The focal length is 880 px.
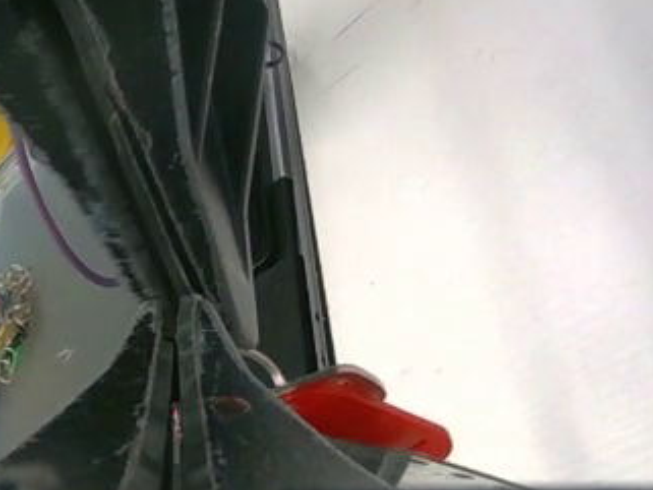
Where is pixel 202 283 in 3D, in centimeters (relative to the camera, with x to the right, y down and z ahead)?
(-2.3, 0.7, 16.0)

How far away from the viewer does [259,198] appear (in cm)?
61.3

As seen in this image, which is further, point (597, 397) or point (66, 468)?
point (597, 397)

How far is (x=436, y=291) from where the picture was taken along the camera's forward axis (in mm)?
469

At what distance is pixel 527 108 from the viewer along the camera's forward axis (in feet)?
1.547

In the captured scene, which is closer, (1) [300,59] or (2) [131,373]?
(2) [131,373]

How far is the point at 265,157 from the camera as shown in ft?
2.055

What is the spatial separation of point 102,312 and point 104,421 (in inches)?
25.89

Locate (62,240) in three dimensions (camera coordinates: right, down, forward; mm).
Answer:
(-250, -4, 801)

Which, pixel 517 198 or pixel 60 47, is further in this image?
pixel 517 198

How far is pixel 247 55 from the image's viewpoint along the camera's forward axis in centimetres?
19.1

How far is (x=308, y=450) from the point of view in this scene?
84 millimetres

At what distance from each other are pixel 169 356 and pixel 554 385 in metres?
0.314

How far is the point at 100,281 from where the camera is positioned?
0.737 m

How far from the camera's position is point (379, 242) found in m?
0.513

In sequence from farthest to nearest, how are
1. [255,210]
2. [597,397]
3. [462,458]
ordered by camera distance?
[255,210]
[462,458]
[597,397]

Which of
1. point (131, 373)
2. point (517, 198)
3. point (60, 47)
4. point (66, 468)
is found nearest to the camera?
point (66, 468)

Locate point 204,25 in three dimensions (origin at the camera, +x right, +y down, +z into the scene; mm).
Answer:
(-24, -43, 169)

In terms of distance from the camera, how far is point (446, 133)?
1.670 feet

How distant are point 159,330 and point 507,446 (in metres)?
0.310

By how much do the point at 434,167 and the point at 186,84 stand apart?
353 mm

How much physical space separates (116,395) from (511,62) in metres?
0.429
